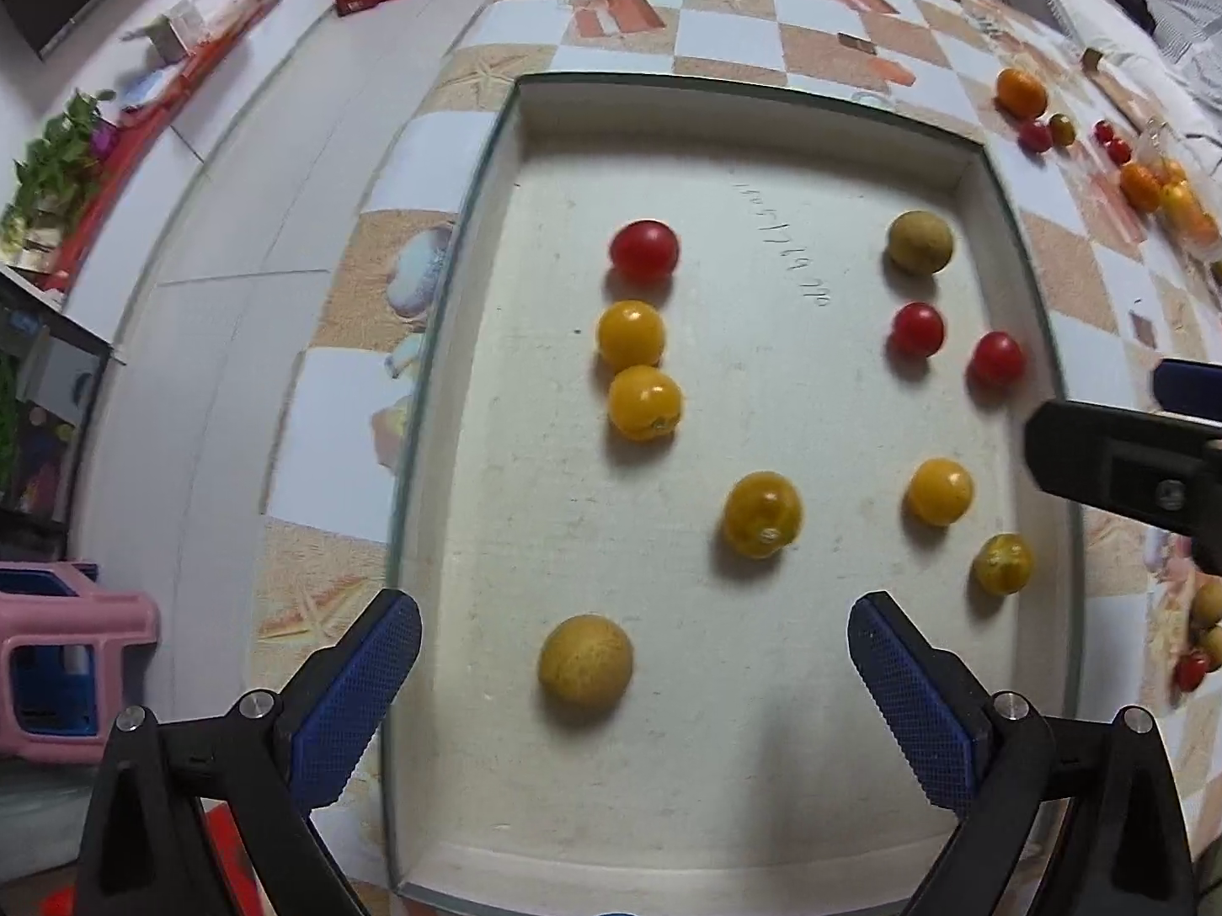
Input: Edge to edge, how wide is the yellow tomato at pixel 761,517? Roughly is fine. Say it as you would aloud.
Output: Two centimetres
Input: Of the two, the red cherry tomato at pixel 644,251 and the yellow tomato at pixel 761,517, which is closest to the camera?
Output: The yellow tomato
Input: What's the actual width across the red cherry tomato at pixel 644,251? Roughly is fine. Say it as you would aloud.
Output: Two centimetres
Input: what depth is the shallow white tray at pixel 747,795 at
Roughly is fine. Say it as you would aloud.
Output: Thirteen centimetres
